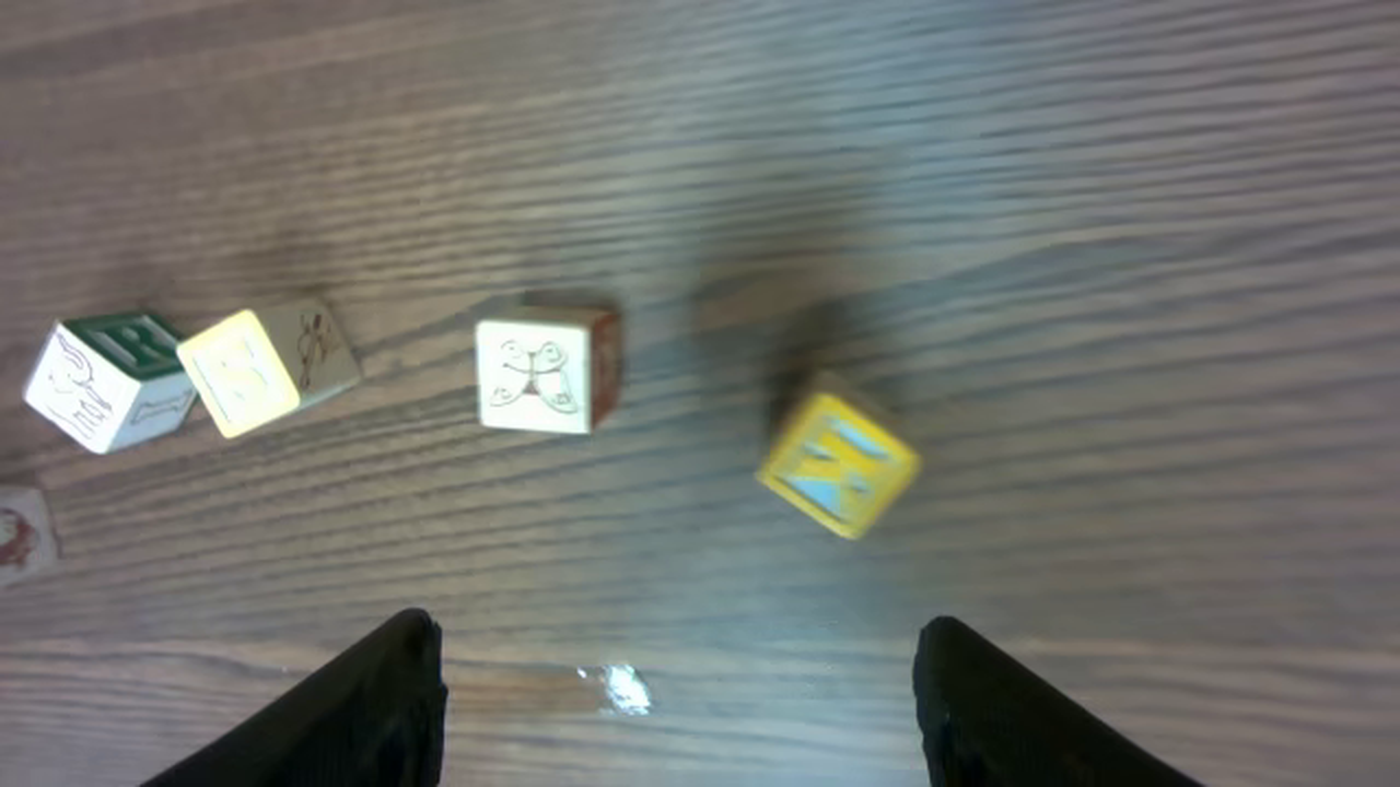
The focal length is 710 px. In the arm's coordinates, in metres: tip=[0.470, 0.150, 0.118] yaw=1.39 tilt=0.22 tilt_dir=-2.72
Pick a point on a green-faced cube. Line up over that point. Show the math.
Green-faced cube: pixel (110, 390)
Spot straight below the gripper: (747, 407)
Gap right in the image ≈ -0.188 m
Gap up in the image ≈ 0.005 m
Image right, in the arm's axes = (cos(yaw), sin(yaw)) = (cos(1.39), sin(1.39)) = (0.180, 0.984)
Image up, in the arm's axes = (-sin(yaw), cos(yaw)) = (-0.984, 0.180)
Move = gap right × image right + gap up × image up = -0.188 × (0.180, 0.984) + 0.005 × (-0.984, 0.180) = (-0.039, -0.184) m
Goal = tip + move = (0.470, 0.150) + (-0.039, -0.184) = (0.431, -0.034) m
Length of the move = √((-0.039)² + (-0.184)²) = 0.188 m
Lined up to begin with (within 0.02 m)? 0.188 ≥ 0.02, so no
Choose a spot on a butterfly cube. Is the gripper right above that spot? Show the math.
Butterfly cube: pixel (547, 348)
Spot straight below the gripper: (747, 407)
Gap right in the image ≈ -0.051 m
Gap up in the image ≈ 0.022 m
Image right, in the arm's axes = (cos(yaw), sin(yaw)) = (cos(1.39), sin(1.39)) = (0.180, 0.984)
Image up, in the arm's axes = (-sin(yaw), cos(yaw)) = (-0.984, 0.180)
Move = gap right × image right + gap up × image up = -0.051 × (0.180, 0.984) + 0.022 × (-0.984, 0.180) = (-0.031, -0.046) m
Goal = tip + move = (0.470, 0.150) + (-0.031, -0.046) = (0.439, 0.104) m
Length of the move = √((-0.031)² + (-0.046)²) = 0.055 m
Lined up (within 0.02 m)? 0.055 ≥ 0.02, so no
